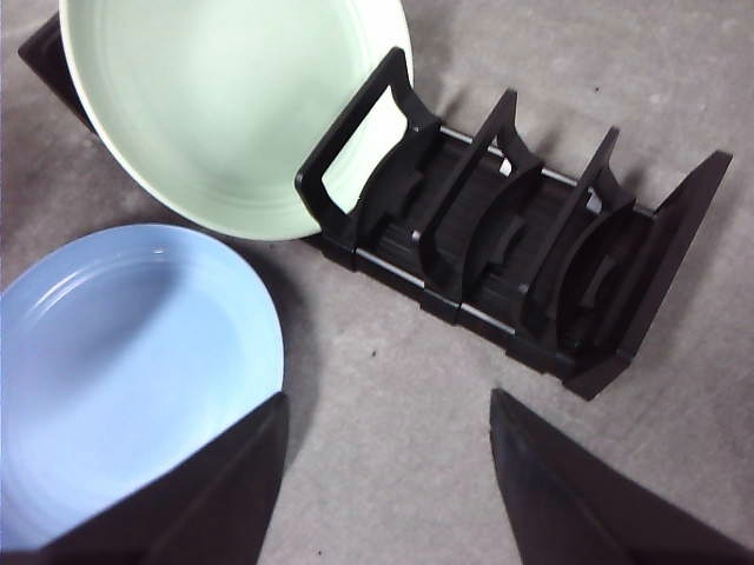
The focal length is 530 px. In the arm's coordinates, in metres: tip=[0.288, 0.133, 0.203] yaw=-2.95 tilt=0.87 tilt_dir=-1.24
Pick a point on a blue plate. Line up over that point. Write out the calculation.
Blue plate: at (130, 365)
Where the gripper would land: (440, 495)
Gap right in the picture: about -0.181 m
Gap up in the picture: about 0.072 m
Picture right, in the arm's axes = (cos(yaw), sin(yaw)) = (cos(-2.95), sin(-2.95)) = (-0.982, -0.190)
Picture up, in the arm's axes = (-sin(yaw), cos(yaw)) = (0.190, -0.982)
Move = gap right * picture right + gap up * picture up = -0.181 * (-0.982, -0.190) + 0.072 * (0.190, -0.982) = (0.191, -0.036) m
Target = tip + move = (0.288, 0.133) + (0.191, -0.036) = (0.479, 0.097) m
Distance to move = sqrt(0.191^2 + (-0.036)^2) = 0.194 m
Lined up before moving (within 0.02 m)? 0.194 >= 0.02, so no
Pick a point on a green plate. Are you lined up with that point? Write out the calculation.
Green plate: at (224, 105)
Where the gripper would land: (440, 495)
Gap right in the picture: about -0.106 m
Gap up in the picture: about 0.195 m
Picture right, in the arm's axes = (cos(yaw), sin(yaw)) = (cos(-2.95), sin(-2.95)) = (-0.982, -0.190)
Picture up, in the arm's axes = (-sin(yaw), cos(yaw)) = (0.190, -0.982)
Move = gap right * picture right + gap up * picture up = -0.106 * (-0.982, -0.190) + 0.195 * (0.190, -0.982) = (0.141, -0.171) m
Target = tip + move = (0.288, 0.133) + (0.141, -0.171) = (0.429, -0.038) m
Distance to move = sqrt(0.141^2 + (-0.171)^2) = 0.222 m
Lined up (within 0.02 m)? 0.222 >= 0.02, so no
